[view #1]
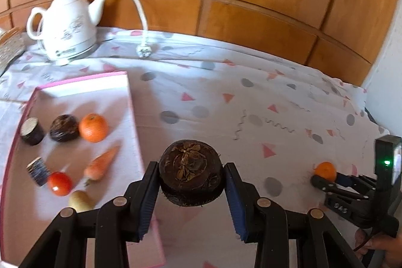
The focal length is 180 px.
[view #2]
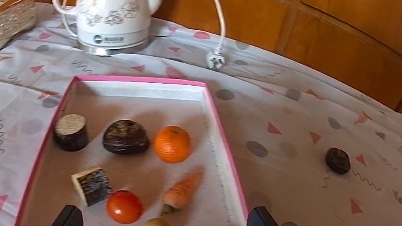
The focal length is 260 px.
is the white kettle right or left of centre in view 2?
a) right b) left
b
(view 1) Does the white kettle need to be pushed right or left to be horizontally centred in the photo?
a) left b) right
b
